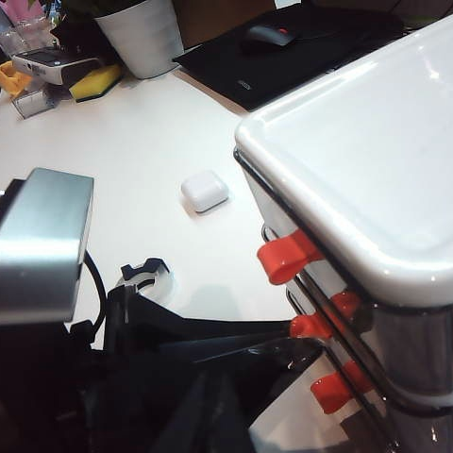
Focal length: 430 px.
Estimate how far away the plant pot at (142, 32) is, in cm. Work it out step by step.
Actual size ≈ 13.2 cm
Edges: (116, 50), (178, 28)
Size in pixels = √((178 − 116)² + (50 − 28)²) = 66 px
Depth = focal length × actual size ÷ size in pixels = 430 × 13.2 ÷ 66 = 86.0 cm
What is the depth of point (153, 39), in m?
0.847
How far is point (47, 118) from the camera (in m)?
0.896
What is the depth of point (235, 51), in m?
0.766
